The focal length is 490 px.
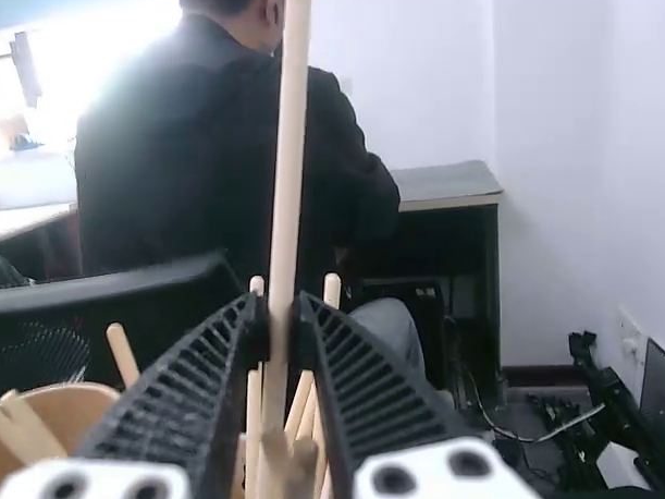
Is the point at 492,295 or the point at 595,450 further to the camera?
the point at 492,295

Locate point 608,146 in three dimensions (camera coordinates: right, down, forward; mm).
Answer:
(643, -240, 1163)

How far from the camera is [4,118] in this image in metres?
2.015

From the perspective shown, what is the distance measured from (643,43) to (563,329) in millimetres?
716

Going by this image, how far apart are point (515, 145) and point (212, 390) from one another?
4.353 feet

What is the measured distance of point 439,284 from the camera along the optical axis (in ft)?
4.221

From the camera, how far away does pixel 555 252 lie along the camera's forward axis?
130.3cm

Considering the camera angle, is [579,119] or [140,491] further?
[579,119]

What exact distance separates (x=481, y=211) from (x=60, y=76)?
169.1 cm

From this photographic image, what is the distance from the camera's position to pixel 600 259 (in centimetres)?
122.9

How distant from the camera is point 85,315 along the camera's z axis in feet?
1.123

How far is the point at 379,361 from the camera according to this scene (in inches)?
4.30

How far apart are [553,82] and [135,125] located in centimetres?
102.3

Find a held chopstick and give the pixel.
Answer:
(291, 150)

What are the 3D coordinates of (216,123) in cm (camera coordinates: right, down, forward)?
(-15.9, -17.2, 67.1)

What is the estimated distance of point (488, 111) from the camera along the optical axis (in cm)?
137.0

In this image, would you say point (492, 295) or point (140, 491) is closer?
point (140, 491)

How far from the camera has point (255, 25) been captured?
2.561 ft
